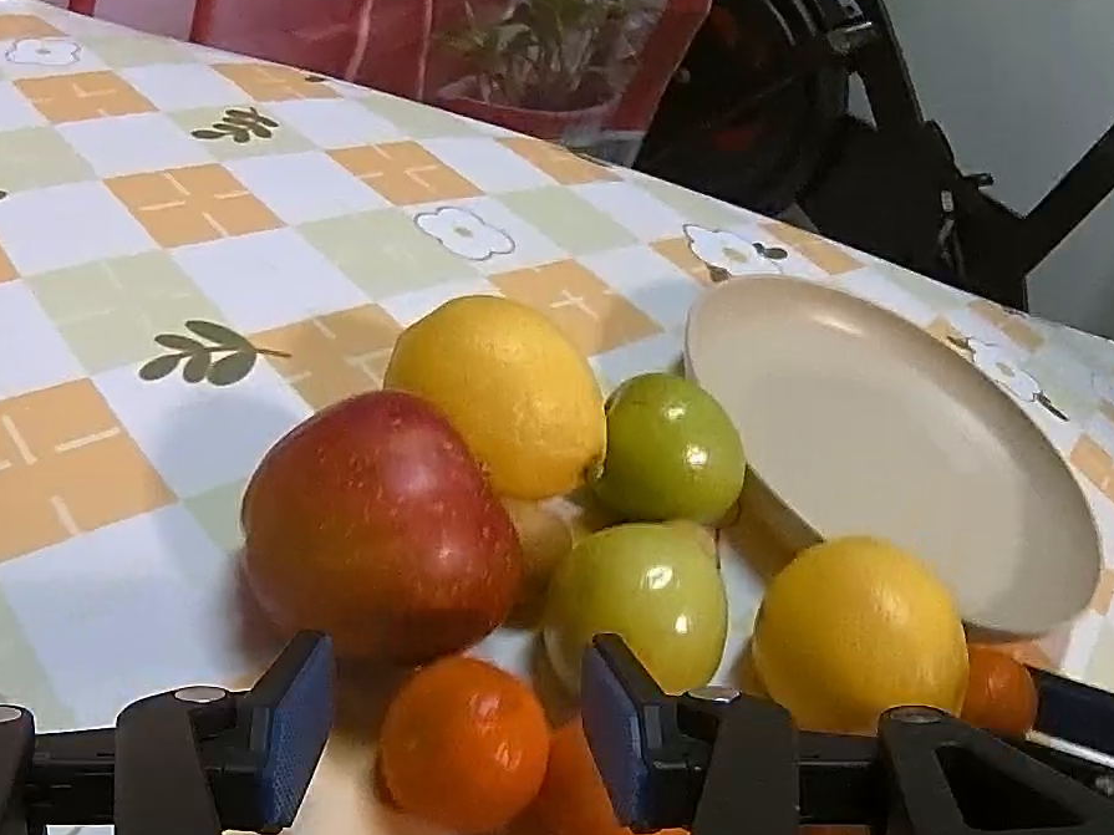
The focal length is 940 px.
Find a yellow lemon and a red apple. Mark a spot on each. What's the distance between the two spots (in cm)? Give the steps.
Yellow lemon: pixel (524, 398), depth ≈ 24.2 cm
Red apple: pixel (380, 539), depth ≈ 18.5 cm
Difference across the image ≈ 4.5 cm
Depth difference = 24.2 - 18.5 = 5.7 cm
Total distance = sqrt(difference across the image^2 + depth difference^2) = sqrt(4.5^2 + 5.7^2) = 7.3 cm
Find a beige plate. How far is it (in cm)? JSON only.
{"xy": [870, 432], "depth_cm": 36.3}
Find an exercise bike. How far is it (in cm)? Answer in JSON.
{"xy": [753, 123], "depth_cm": 135.9}
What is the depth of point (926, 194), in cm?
114.9
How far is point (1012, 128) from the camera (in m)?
1.275
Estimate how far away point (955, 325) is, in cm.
49.8
